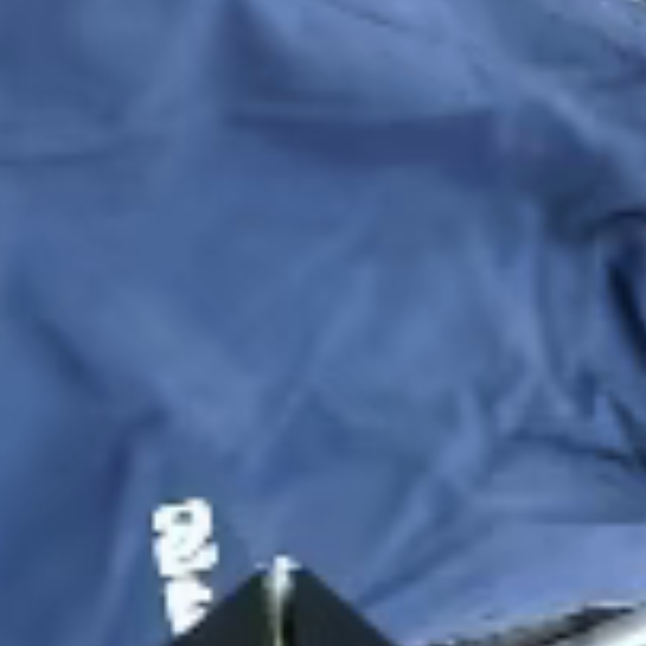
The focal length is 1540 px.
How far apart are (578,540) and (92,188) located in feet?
0.55

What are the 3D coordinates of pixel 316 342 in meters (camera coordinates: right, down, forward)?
(-0.002, 0.005, 0.379)

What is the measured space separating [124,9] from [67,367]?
81 mm

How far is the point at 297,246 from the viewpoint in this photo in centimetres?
38.1

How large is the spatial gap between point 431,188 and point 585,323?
2.59 inches

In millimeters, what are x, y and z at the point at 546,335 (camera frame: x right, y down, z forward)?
(61, 4, 425)

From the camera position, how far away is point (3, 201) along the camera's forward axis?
33.1 cm

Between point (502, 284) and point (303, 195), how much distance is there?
66 mm

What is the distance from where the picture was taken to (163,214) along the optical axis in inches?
14.06

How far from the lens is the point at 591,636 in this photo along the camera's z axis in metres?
0.44

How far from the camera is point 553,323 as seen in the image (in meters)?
0.43

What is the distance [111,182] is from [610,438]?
16.9 cm

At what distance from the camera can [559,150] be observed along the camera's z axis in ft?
1.39

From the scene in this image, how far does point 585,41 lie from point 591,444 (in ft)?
0.37

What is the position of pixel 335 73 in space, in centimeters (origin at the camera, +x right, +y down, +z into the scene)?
(0.3, -6.0, 37.2)

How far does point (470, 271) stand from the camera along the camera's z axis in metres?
0.41

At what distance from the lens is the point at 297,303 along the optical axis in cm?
37.8

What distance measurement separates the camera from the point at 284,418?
370 millimetres
